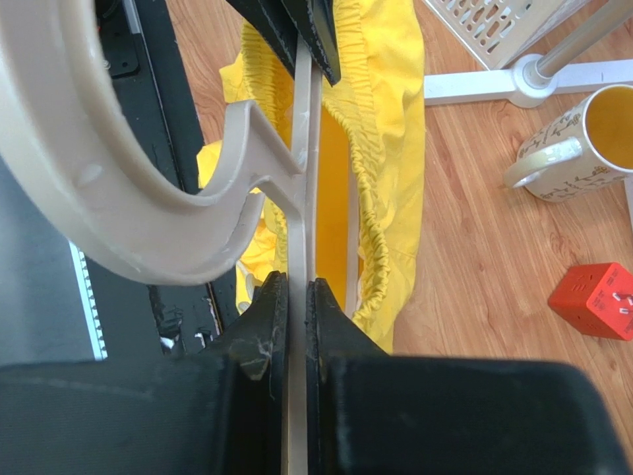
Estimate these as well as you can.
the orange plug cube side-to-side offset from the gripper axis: right: 0.301 m
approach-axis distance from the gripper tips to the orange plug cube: 0.137 m
